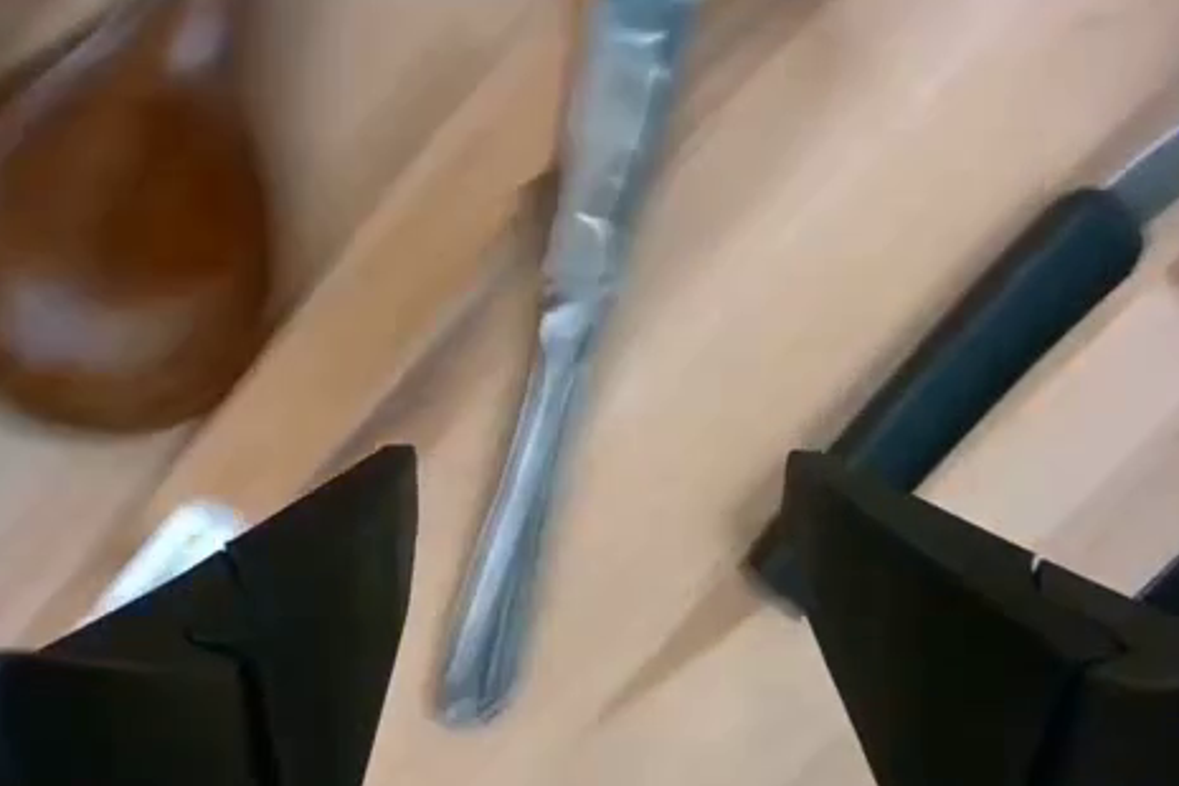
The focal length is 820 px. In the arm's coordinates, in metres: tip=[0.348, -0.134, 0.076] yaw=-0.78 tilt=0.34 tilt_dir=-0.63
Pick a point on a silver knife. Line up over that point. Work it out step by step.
Silver knife: pixel (569, 290)
Spot straight below the gripper: (464, 350)
Offset right in the picture: about 0.023 m
Offset up in the picture: about 0.011 m
Picture right, in the arm's axes = (cos(yaw), sin(yaw)) = (cos(-0.78), sin(-0.78)) = (0.711, -0.703)
Picture up, in the arm's axes = (-sin(yaw), cos(yaw)) = (0.703, 0.711)
Move = offset right * picture right + offset up * picture up = 0.023 * (0.711, -0.703) + 0.011 * (0.703, 0.711) = (0.024, -0.008) m
Target = tip + move = (0.348, -0.134) + (0.024, -0.008) = (0.372, -0.142) m
Length of the move = sqrt(0.024^2 + (-0.008)^2) = 0.025 m
Lined up to begin with (within 0.02 m)? 0.025 >= 0.02, so no
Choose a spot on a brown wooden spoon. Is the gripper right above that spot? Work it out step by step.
Brown wooden spoon: pixel (90, 267)
Spot straight below the gripper: (464, 350)
Offset right in the picture: about -0.066 m
Offset up in the picture: about 0.023 m
Picture right, in the arm's axes = (cos(yaw), sin(yaw)) = (cos(-0.78), sin(-0.78)) = (0.711, -0.703)
Picture up, in the arm's axes = (-sin(yaw), cos(yaw)) = (0.703, 0.711)
Move = offset right * picture right + offset up * picture up = -0.066 * (0.711, -0.703) + 0.023 * (0.703, 0.711) = (-0.031, 0.063) m
Target = tip + move = (0.348, -0.134) + (-0.031, 0.063) = (0.317, -0.071) m
Length of the move = sqrt((-0.031)^2 + 0.063^2) = 0.070 m
Lined up (within 0.02 m)? 0.070 >= 0.02, so no
